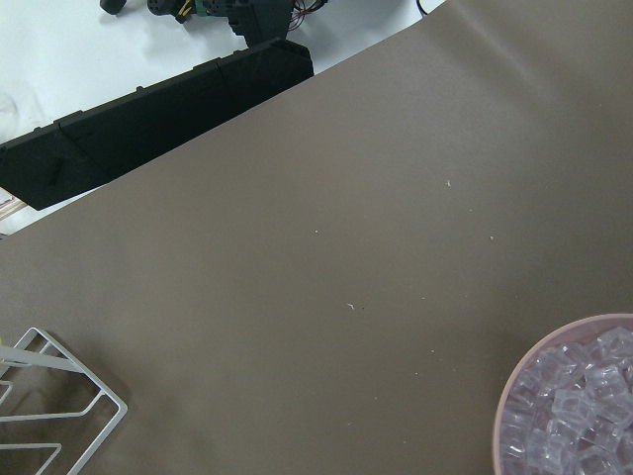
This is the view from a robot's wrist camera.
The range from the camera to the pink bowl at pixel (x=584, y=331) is 0.336 m.
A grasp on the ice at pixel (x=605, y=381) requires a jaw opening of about 0.028 m.
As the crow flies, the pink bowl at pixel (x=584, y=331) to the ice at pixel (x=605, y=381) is 0.047 m.
